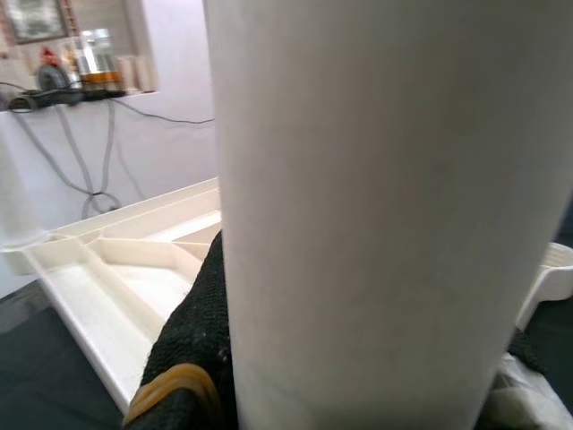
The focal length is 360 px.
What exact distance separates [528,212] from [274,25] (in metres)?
0.041

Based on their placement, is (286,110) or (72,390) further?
(72,390)

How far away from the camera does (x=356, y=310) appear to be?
0.052 meters

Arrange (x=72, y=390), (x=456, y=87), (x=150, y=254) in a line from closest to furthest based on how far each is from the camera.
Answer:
(x=456, y=87) → (x=72, y=390) → (x=150, y=254)

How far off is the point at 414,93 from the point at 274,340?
0.042 metres

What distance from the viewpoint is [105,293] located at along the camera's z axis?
0.293m

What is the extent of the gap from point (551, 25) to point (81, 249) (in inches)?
15.81

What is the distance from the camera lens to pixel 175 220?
17.36 inches

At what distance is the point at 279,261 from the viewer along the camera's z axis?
5.3 centimetres

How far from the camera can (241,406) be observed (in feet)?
0.220

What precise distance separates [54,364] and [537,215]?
0.311 m

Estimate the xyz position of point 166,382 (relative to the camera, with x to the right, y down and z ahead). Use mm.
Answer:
(-21, 31, 63)

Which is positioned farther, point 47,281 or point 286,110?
point 47,281

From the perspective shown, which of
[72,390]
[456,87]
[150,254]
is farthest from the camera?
[150,254]

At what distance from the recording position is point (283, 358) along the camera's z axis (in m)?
0.059

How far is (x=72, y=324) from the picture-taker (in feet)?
0.878

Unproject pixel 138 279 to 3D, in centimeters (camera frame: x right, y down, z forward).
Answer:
(-12.9, 6.2, 31.5)

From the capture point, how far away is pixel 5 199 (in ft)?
1.184

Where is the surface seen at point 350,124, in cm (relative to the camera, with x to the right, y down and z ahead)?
(0.8, -1.0, 4.4)

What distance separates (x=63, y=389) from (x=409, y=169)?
0.284 meters

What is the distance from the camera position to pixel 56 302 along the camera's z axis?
0.296 m

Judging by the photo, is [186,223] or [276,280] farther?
[186,223]

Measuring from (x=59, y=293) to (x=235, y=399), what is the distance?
0.299 meters
